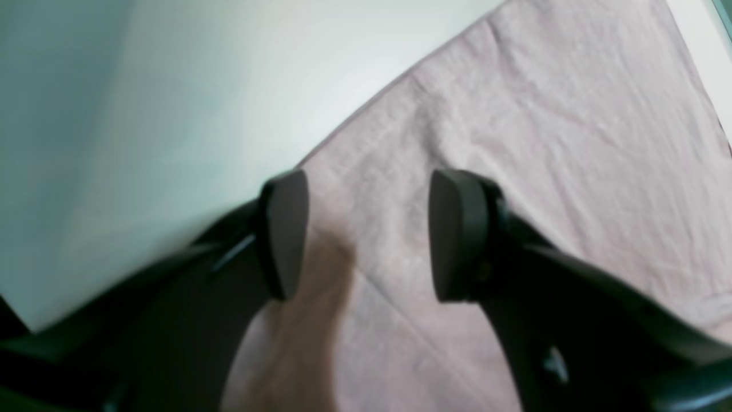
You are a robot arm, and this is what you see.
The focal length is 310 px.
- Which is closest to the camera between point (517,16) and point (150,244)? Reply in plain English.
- Point (150,244) is in front.
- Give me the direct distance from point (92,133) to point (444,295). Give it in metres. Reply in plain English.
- Looks like 0.14m.
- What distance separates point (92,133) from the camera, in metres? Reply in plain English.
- Around 0.12m.
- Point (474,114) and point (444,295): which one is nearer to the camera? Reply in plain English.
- Point (444,295) sits closer.
